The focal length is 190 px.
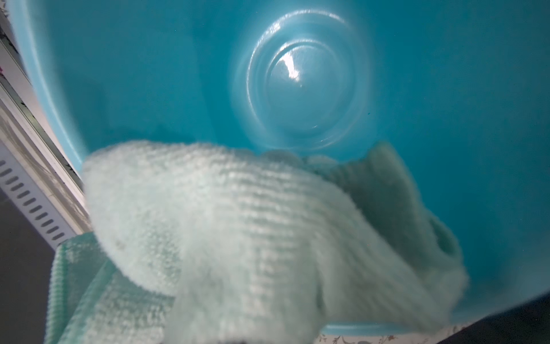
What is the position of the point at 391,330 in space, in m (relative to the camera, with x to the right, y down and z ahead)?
(0.048, 0.058, 0.074)

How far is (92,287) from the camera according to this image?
0.062 m

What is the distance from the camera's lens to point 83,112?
84 mm

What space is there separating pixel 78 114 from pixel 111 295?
0.233 ft

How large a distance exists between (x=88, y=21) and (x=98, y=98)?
28 millimetres

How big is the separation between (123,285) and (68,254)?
42mm

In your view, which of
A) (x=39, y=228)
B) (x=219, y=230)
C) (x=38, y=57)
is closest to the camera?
(x=219, y=230)

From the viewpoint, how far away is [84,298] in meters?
0.061

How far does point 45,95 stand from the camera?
0.249 feet

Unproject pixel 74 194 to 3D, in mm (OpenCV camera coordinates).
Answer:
(-258, 32, 259)

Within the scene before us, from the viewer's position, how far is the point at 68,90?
80 mm

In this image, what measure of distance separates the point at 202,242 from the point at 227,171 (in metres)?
0.019

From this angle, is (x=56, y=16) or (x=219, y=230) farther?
(x=56, y=16)

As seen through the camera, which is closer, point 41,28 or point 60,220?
point 41,28

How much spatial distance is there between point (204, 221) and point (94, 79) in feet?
0.279

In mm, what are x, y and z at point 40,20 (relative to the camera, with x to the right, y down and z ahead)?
(-81, -49, 69)

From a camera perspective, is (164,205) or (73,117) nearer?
(164,205)

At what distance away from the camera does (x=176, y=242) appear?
0.181 ft

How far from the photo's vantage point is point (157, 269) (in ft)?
0.188

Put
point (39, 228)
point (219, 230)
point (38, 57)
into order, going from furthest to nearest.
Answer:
point (39, 228)
point (38, 57)
point (219, 230)

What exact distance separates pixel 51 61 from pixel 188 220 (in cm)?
8.3

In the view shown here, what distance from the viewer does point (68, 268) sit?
7.7 centimetres

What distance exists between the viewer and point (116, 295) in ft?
0.198
